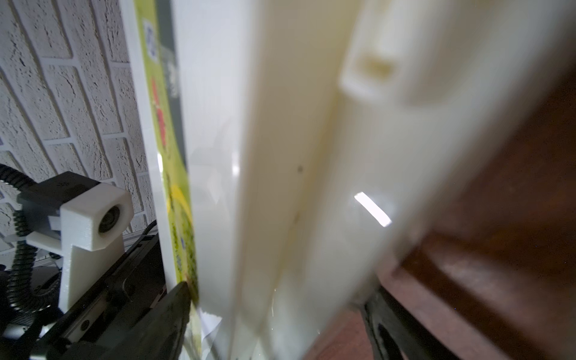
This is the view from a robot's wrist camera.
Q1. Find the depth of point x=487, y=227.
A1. Somewhere near 6.8 centimeters.

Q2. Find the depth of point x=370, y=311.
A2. Somewhere near 8.5 centimeters.

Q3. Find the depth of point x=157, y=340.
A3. Somewhere near 7.0 centimeters.

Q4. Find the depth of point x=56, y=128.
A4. Somewhere near 41.3 centimeters.

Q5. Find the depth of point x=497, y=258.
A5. Somewhere near 6.8 centimeters.

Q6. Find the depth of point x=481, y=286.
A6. Somewhere near 7.3 centimeters.

